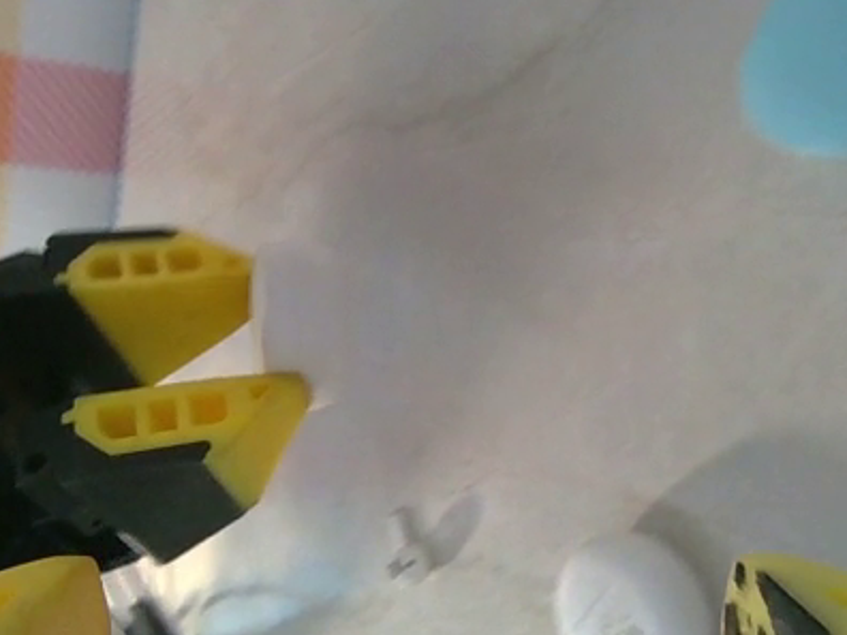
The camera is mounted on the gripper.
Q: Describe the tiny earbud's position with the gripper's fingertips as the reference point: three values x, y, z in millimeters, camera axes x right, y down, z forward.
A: (3, 73, 259)
